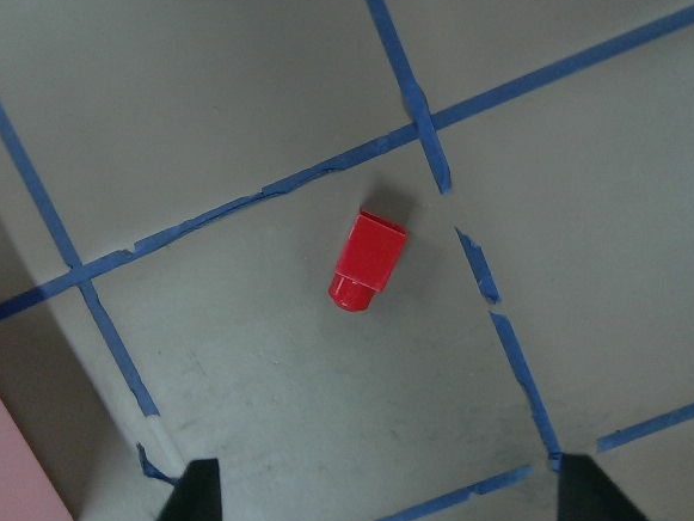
Input: Checking: how far is the point at (467, 477) from my camera right now? Tell me briefly.
Output: Estimated at 376 millimetres.
Input: Work out how far the point at (196, 126) is from the camera's viewpoint. Tell me briefly.
Output: It's about 338 millimetres away.
Input: how far away is the point at (139, 471) from the camera in this shot
Tell me briefly.
Output: 381 millimetres or so.
Input: depth from camera for the point at (631, 359)
Tell me briefly.
Output: 359 millimetres from the camera.
